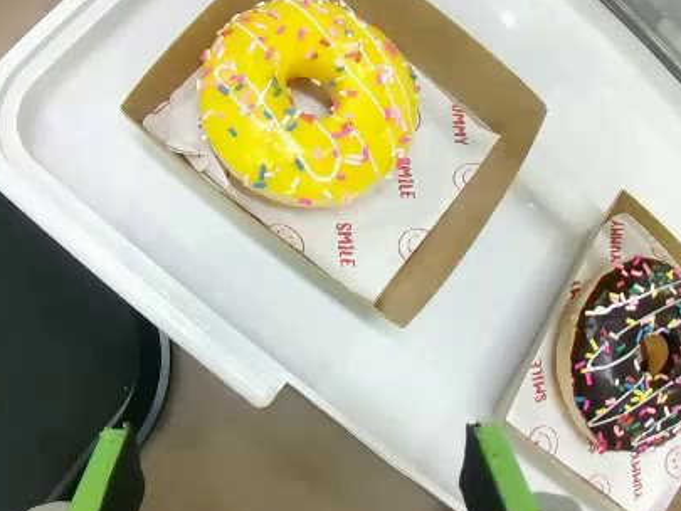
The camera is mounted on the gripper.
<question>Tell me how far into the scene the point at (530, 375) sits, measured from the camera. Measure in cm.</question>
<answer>24</answer>
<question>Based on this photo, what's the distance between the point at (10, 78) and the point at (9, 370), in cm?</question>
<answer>12</answer>
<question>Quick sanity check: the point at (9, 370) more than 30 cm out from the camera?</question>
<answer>no</answer>
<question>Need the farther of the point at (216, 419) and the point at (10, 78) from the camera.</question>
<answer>point at (216, 419)</answer>
